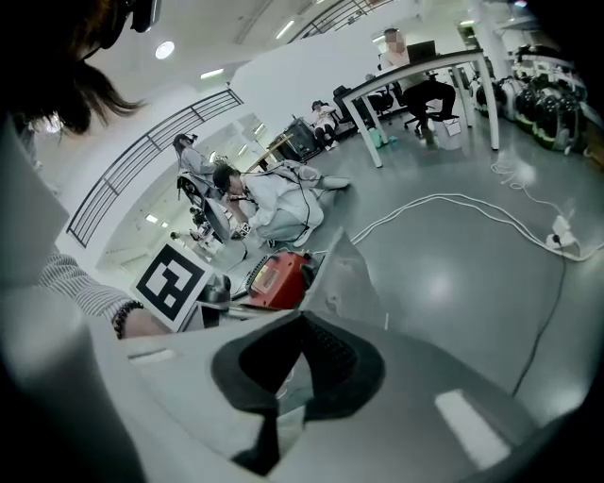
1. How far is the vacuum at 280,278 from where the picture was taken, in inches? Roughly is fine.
Approximately 14 inches.
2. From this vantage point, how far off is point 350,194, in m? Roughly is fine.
I'd say 1.23 meters.
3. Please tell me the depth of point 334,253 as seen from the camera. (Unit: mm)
That's 289 millimeters.
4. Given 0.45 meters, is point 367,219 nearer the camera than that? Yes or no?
No
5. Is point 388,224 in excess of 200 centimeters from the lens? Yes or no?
No
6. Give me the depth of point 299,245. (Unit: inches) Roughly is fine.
Looks like 47 inches.
